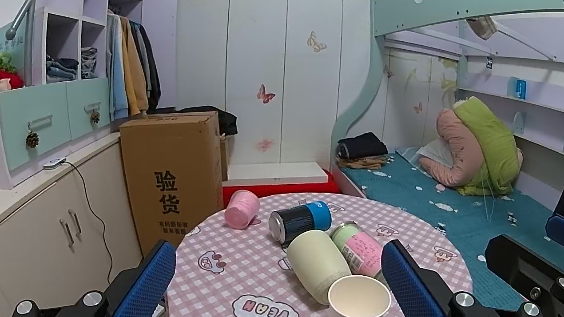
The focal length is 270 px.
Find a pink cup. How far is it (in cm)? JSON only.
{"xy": [244, 204], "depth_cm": 57.8}
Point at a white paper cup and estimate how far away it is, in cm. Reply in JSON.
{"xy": [360, 300], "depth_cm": 29.5}
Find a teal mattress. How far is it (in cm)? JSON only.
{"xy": [400, 186], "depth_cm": 150.4}
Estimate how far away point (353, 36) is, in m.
1.779
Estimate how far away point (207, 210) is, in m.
1.284
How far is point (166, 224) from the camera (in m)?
1.275
